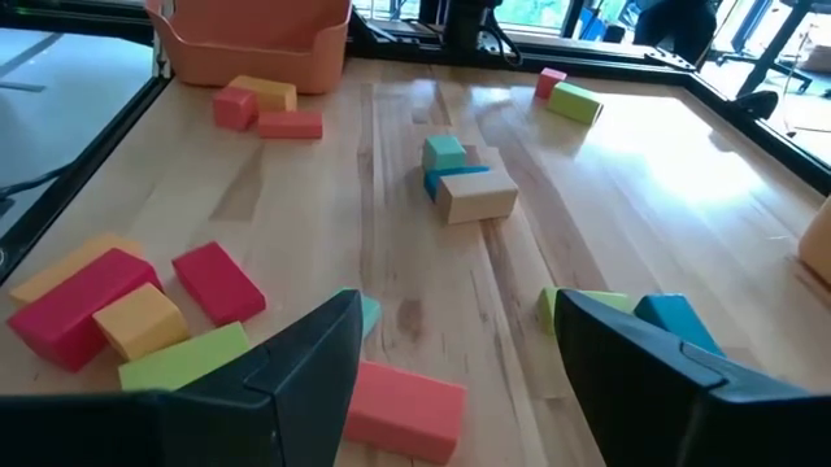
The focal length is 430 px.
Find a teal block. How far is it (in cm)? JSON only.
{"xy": [443, 156], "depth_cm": 37.3}
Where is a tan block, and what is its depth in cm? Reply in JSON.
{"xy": [477, 195], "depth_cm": 33.7}
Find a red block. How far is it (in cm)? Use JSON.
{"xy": [53, 323], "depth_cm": 20.9}
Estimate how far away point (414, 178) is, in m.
0.392
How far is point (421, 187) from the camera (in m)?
0.381
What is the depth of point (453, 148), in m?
0.380
